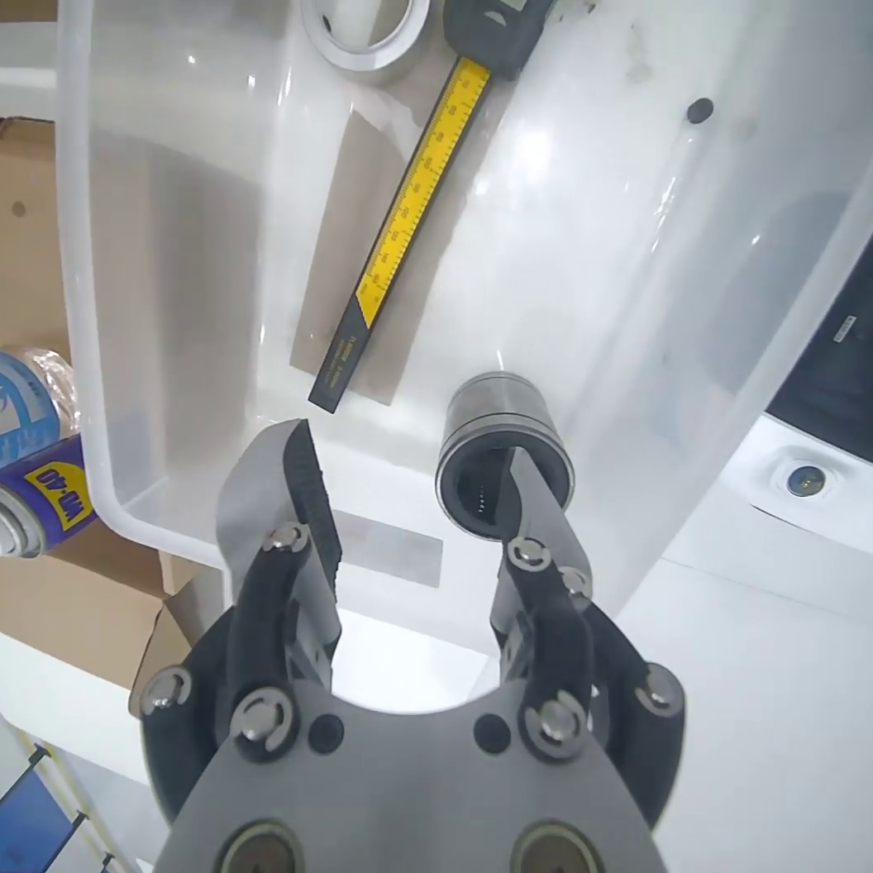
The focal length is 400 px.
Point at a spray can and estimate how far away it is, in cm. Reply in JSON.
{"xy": [36, 504], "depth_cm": 16.9}
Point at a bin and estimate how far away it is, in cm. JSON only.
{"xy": [74, 247], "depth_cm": 10.7}
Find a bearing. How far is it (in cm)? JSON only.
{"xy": [493, 413], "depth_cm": 14.8}
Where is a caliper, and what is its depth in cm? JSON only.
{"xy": [418, 190], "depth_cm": 16.2}
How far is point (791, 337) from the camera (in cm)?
8.8
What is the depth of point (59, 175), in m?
0.097
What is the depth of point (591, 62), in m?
0.140
